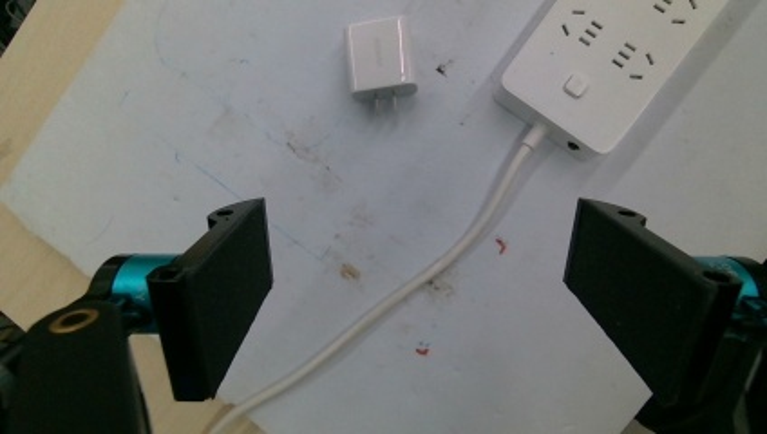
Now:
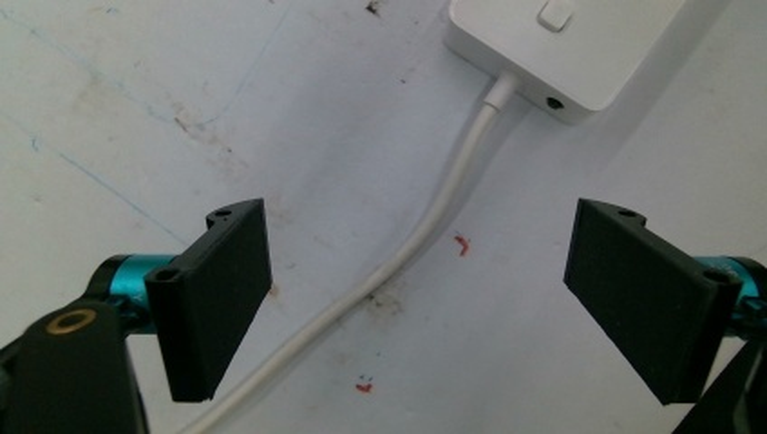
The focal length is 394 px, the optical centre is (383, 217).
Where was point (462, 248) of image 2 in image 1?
[501, 248]
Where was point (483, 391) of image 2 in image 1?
[513, 357]
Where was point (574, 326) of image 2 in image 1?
[583, 309]
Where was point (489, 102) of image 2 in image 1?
[526, 143]
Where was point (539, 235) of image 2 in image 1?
[559, 241]
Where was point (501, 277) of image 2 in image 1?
[530, 271]
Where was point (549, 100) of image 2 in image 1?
[569, 143]
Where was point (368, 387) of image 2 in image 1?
[425, 351]
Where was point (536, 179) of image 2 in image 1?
[557, 200]
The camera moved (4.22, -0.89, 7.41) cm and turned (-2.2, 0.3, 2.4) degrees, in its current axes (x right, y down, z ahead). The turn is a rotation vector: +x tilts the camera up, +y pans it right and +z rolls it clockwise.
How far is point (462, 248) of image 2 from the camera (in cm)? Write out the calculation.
Same point in image 1: (501, 248)
Lens distortion: small
Without the rotation = (501, 248) rotated by (2.2, -0.3, -2.4) degrees = (499, 228)
Shift in x = 499 - 462 = 37 px
Pixels from centre = 499 - 383 = 116 px
Depth = (focal length * move right - pixels from centre * move ahead) / shift = (394 * 4.22 - 116 * 7.41) / 37 = (1662.68 - 859.56) / 37 = 803.12 / 37 = 21.7 cm
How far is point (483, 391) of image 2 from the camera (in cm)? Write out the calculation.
Same point in image 1: (513, 357)
Lens distortion: small
Without the rotation = (513, 357) rotated by (2.2, -0.3, -2.4) degrees = (514, 335)
Shift in y = 335 - 391 = -56 px
Pixels from centre = 335 - 217 = 118 px
Depth = (focal length * move down - pixels from centre * move ahead) / shift = (394 * (-0.89) - 118 * 7.41) / (-56) = (-350.66 - 874.38) / (-56) = -1225.04 / (-56) = 21.9 cm
